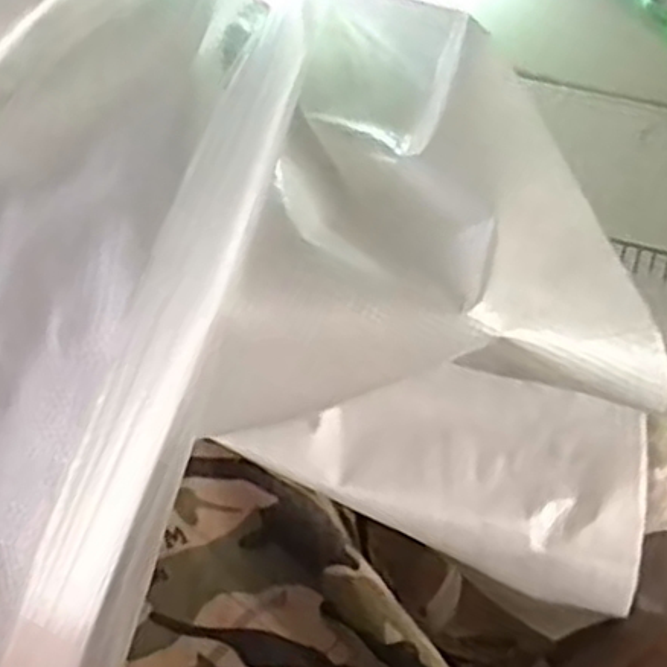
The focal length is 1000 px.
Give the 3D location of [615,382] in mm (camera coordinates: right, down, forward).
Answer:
(95, 17, 347)

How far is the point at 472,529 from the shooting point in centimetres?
51.3

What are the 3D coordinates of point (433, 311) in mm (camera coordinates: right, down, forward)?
(31, -7, 321)

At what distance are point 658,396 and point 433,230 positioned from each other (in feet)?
0.326

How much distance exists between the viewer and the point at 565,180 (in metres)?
0.344

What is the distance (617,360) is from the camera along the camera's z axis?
1.117 ft

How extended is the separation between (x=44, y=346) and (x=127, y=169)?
6.7cm

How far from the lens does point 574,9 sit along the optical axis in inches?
16.30

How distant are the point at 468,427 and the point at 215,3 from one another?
0.237 metres

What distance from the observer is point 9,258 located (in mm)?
345

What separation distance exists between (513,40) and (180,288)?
0.181 m

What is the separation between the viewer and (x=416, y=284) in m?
0.325

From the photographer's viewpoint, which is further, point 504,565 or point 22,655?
point 504,565

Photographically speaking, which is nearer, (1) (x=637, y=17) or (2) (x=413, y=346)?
(2) (x=413, y=346)

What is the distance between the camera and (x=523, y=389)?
494 millimetres

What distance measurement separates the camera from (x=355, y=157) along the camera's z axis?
13.62 inches

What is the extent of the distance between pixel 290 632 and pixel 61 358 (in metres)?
0.195

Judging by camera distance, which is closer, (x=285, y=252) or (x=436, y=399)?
(x=285, y=252)

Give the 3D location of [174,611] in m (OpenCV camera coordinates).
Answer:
(-0.076, 0.133, 0.466)

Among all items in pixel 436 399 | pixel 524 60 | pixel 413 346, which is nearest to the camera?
pixel 413 346

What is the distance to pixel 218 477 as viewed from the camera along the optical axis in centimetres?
51.6

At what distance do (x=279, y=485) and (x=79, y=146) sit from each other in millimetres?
212

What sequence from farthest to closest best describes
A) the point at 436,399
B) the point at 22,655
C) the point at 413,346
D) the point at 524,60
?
the point at 436,399, the point at 524,60, the point at 413,346, the point at 22,655
